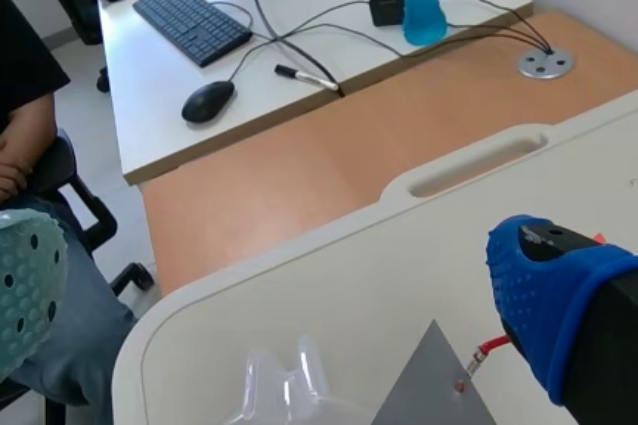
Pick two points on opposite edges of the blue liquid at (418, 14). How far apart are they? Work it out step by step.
Physical size ≈ 6.2 cm
Edges: (403, 14), (443, 14)
Size in the image = 443 - 403 = 40 px
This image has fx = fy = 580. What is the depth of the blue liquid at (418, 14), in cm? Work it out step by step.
Depth = focal length × physical size / size in the image = 580 × 6.2 / 40 = 89.9 cm
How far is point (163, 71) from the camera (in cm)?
105.2
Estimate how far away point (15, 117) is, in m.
1.04
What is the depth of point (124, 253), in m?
1.83
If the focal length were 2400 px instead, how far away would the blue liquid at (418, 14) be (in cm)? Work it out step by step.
Depth = focal length × physical size / size in the image = 2400 × 6.2 / 40 = 372.0 cm
